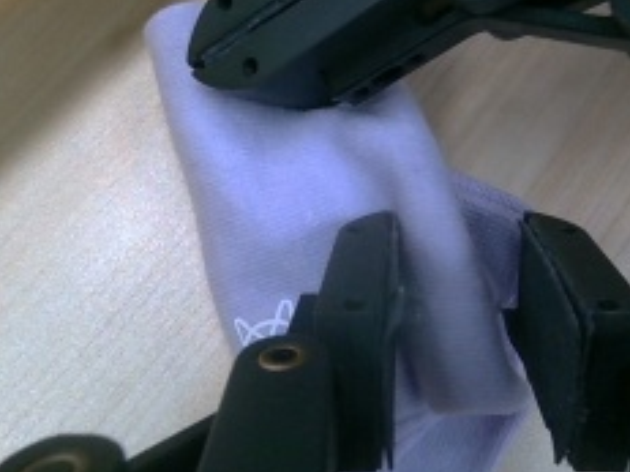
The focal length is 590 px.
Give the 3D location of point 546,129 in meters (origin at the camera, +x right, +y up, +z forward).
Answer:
(0.056, 0.026, 0.137)

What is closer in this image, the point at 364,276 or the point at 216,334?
the point at 364,276

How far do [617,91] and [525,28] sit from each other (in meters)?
0.080

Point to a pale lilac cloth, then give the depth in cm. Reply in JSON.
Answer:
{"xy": [287, 214], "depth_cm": 9.2}

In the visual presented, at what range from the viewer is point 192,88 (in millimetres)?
93

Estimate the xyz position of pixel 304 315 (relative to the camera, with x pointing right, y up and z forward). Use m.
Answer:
(-0.001, -0.010, 0.079)

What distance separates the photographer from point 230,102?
0.303ft

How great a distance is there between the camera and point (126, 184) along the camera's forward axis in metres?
0.125

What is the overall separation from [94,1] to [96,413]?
0.084 m

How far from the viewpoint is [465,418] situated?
0.104 m

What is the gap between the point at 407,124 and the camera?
3.63 inches

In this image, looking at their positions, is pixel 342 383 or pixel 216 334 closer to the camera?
pixel 342 383

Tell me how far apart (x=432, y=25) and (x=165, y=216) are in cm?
6.8

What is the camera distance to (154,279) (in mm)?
123

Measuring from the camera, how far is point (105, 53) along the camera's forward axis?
0.130 meters

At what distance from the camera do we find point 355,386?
0.069 metres

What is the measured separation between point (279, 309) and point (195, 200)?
2.1 centimetres

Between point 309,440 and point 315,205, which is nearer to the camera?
point 309,440
